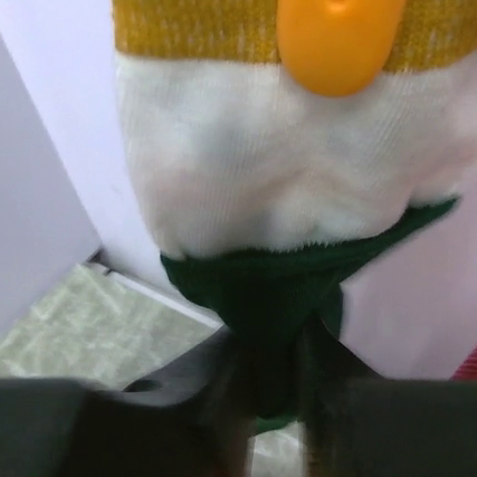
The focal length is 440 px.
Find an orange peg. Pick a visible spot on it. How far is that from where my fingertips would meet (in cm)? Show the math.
Where the fingertips would meet: at (278, 307), depth: about 14.9 cm
Orange peg: at (341, 37), depth: about 6.5 cm
Ahead = object depth - fingertip depth = 6.5 - 14.9 = -8.4 cm
Right of the fingertips: about 1.2 cm
Down from the fingertips: about -5.1 cm
Distance = sqrt(ahead^2 + right^2 + down^2) = sqrt((-8.4)^2 + 1.2^2 + (-5.1)^2) = 9.9 cm
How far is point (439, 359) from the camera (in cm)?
33.2
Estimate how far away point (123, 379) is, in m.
0.392
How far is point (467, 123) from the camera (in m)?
0.086
